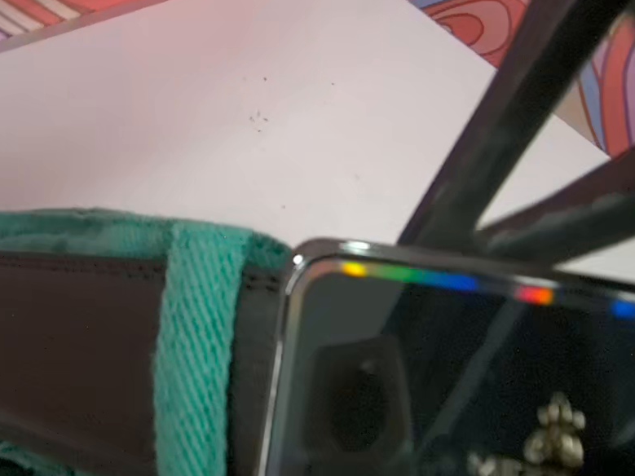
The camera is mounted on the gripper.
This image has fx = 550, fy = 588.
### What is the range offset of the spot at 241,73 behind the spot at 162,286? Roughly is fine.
The spot at 241,73 sits 442 millimetres further back.

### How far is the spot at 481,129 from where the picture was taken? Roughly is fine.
Depth: 113 millimetres.

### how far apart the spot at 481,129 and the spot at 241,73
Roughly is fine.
Somewhere around 459 millimetres.

